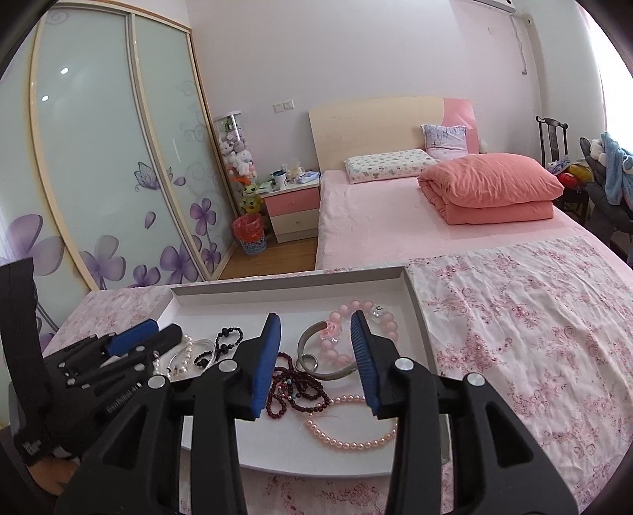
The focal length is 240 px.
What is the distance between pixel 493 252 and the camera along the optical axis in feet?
0.951

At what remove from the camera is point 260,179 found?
213.1 centimetres

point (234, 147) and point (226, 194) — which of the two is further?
point (226, 194)

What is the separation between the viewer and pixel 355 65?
1553 millimetres

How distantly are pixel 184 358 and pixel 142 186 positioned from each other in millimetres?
1326

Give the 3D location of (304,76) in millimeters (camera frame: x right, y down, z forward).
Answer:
(-95, -1505, 1632)

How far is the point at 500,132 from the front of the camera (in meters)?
1.672

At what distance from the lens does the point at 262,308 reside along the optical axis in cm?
29.2

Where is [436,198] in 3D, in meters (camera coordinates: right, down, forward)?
(0.613, -0.301, 1.118)

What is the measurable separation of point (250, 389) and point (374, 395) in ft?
0.136

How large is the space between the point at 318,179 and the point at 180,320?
171.6 centimetres

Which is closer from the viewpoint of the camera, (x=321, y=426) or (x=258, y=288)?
(x=321, y=426)

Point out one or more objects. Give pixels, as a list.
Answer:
- pink pearl strand (348, 432)

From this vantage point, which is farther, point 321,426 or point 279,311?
point 279,311

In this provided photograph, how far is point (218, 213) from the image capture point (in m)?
1.950

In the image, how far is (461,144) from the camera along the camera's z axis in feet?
5.333

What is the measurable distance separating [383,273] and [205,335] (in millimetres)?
228

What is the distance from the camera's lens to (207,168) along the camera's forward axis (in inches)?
71.72
